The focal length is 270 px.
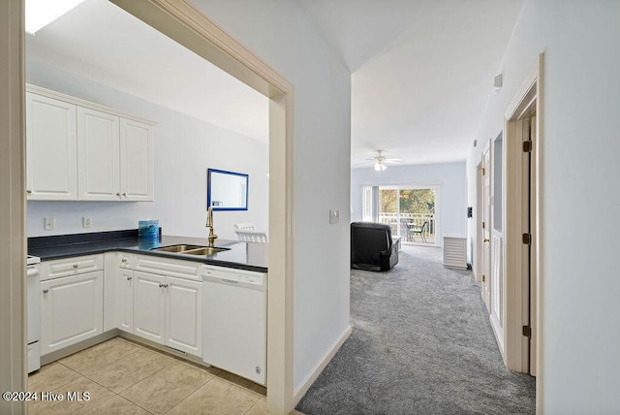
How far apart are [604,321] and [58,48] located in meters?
3.83

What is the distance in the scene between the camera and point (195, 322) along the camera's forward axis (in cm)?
212

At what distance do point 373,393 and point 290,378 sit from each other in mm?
607

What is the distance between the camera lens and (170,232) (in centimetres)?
380

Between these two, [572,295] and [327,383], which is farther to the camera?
[327,383]

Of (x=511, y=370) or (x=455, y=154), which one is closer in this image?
(x=511, y=370)

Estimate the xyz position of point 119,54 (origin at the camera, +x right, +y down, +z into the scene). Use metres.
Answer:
(-1.70, -1.36, 2.41)

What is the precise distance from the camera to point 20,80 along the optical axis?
66cm

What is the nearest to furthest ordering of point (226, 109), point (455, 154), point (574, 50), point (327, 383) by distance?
point (574, 50) → point (327, 383) → point (226, 109) → point (455, 154)

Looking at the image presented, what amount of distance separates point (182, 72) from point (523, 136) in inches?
122

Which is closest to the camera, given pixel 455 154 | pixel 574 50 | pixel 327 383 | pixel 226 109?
pixel 574 50

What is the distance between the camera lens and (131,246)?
8.64 ft

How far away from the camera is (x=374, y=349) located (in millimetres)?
2400

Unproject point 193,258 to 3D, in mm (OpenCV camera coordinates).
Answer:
(-916, 399, 2115)

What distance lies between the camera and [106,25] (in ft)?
6.57

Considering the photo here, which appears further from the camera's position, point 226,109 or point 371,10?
point 226,109

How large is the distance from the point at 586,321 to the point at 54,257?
331 cm

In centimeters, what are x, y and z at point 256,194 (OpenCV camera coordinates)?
(-114, -28, 569)

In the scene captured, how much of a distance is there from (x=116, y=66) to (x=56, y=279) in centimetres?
202

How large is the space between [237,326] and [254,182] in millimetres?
4026

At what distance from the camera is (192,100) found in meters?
3.46

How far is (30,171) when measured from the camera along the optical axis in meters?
2.30

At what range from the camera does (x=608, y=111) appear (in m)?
0.80
